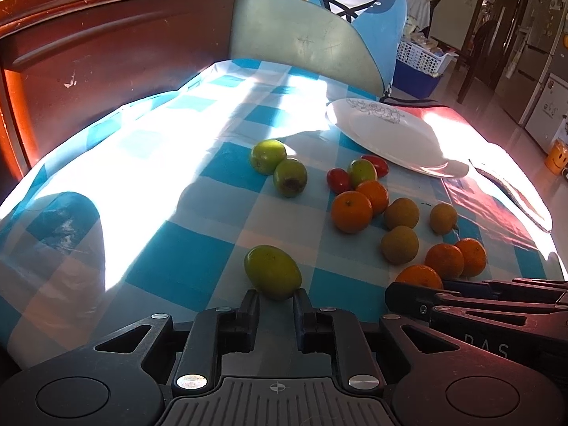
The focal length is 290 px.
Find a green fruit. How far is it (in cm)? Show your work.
Location: (268, 154)
Edges: (255, 169), (279, 141)
Size in the image = √((279 - 255)² + (169 - 141)²) = 37 px
True size ≈ 3.3 cm
Depth = focal length × true size / size in the image = 290 × 3.3 / 37 = 25.9 cm
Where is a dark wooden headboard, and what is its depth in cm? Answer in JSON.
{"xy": [54, 56], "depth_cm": 16.0}
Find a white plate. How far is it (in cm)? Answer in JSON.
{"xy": [394, 134], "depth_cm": 36.8}
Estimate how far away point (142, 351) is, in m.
0.069
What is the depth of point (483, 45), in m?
1.539
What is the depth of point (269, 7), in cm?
43.4
